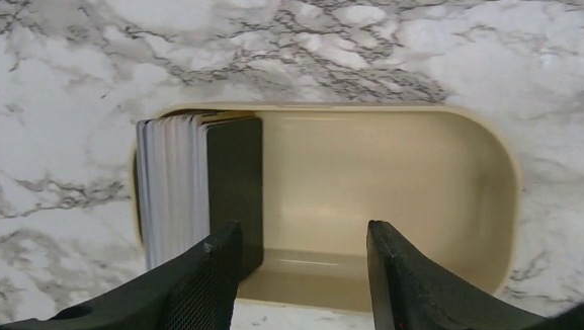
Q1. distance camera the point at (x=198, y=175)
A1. 0.197 m

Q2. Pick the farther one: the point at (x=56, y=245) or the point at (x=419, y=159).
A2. The point at (x=56, y=245)

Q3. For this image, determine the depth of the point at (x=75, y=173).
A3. 0.297 m

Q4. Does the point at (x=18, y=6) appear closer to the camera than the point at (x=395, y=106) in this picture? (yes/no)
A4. No

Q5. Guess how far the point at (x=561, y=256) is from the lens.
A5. 0.217 m

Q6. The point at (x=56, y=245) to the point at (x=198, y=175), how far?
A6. 0.176 m

